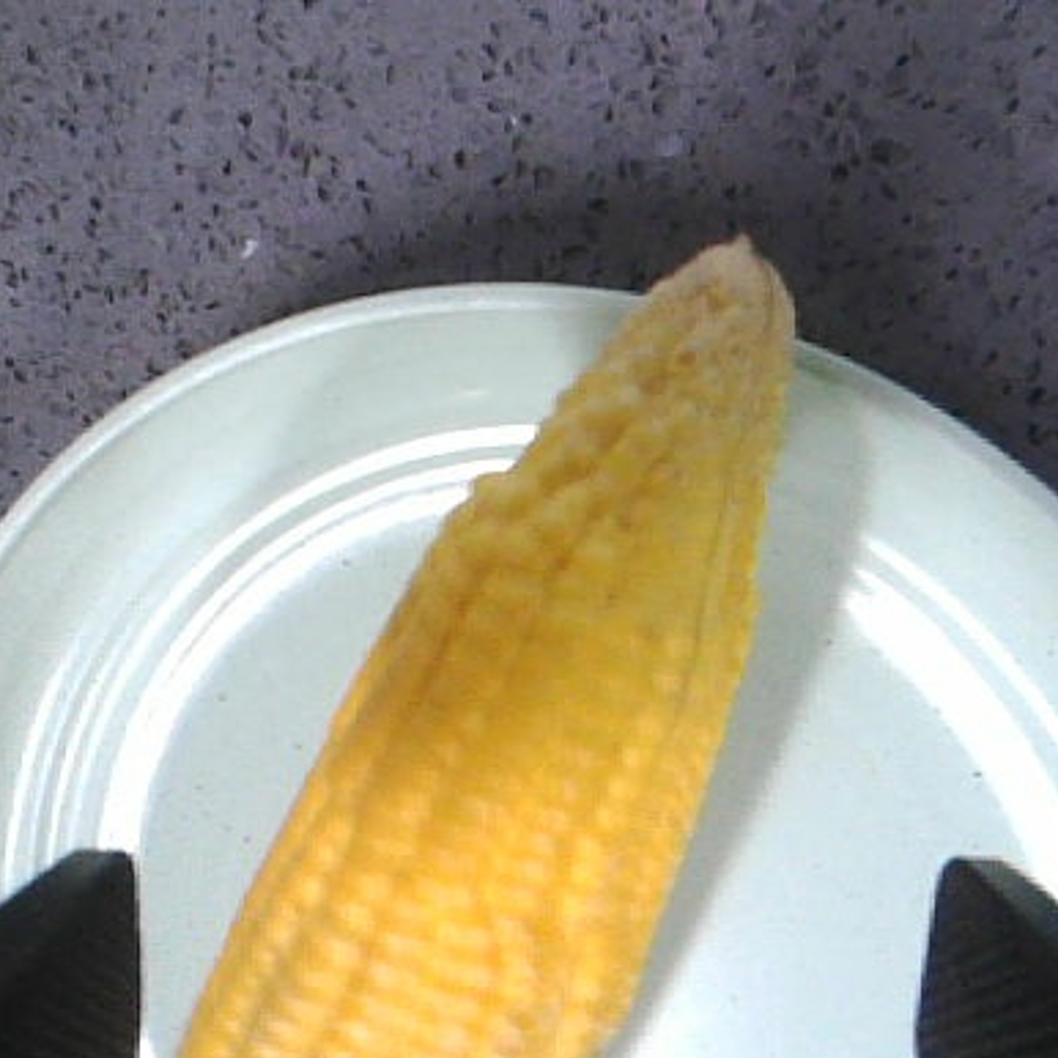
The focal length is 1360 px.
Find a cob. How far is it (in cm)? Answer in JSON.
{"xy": [417, 993], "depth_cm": 12.9}
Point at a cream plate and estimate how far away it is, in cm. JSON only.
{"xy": [971, 686], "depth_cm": 16.6}
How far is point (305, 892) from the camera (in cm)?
13.3
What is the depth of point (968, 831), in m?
0.171
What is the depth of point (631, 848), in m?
0.130
